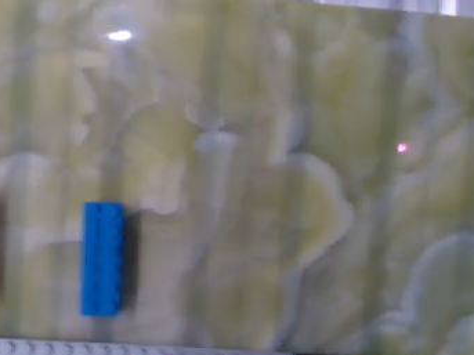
Should a person facing the camera turn left to look at the blue brick seen at (104, 213)?
no

Pushing it away from the image centre, which direction does the blue brick seen at (104, 213) go: left or right?
left

